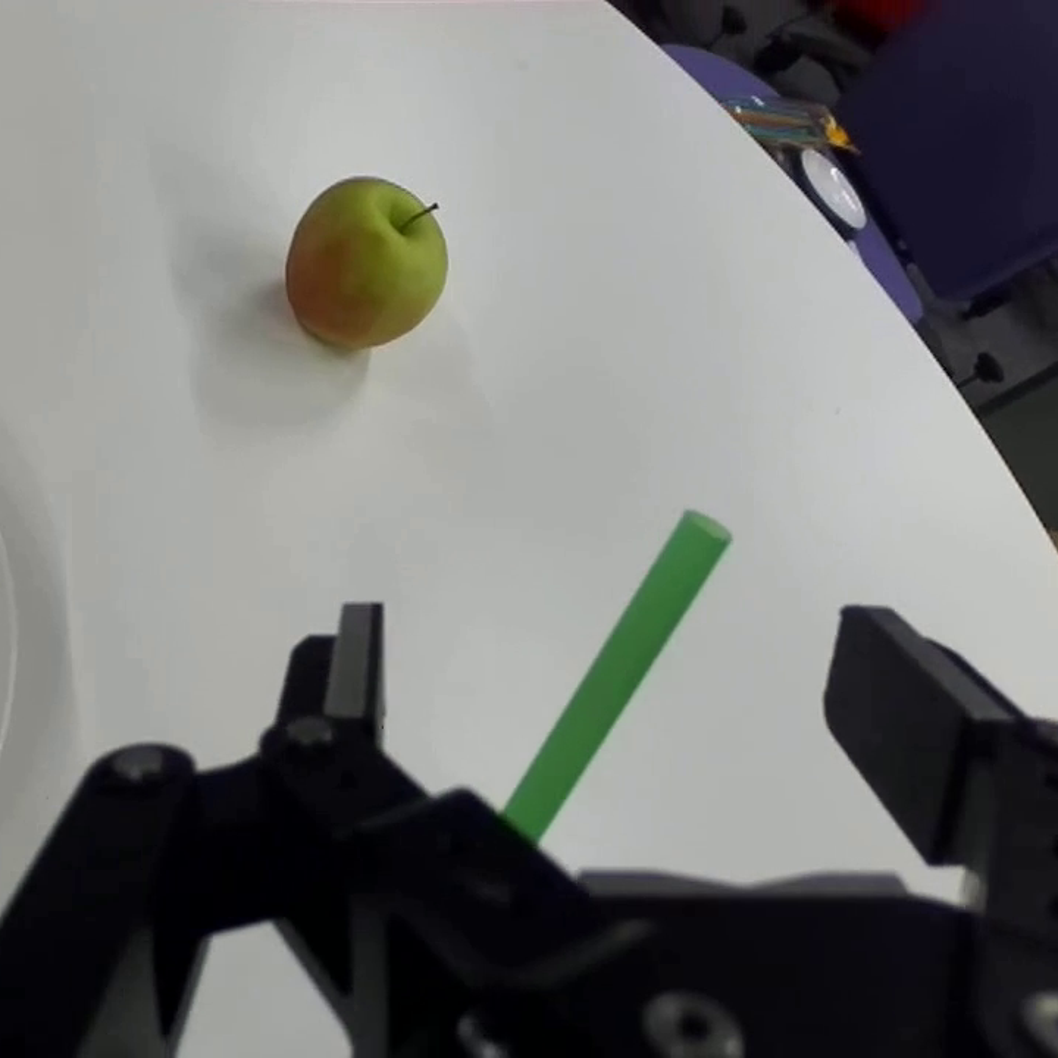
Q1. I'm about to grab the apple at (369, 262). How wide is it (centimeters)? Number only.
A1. 6.6

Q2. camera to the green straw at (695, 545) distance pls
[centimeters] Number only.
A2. 14.5

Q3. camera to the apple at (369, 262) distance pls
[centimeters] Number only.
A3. 40.7

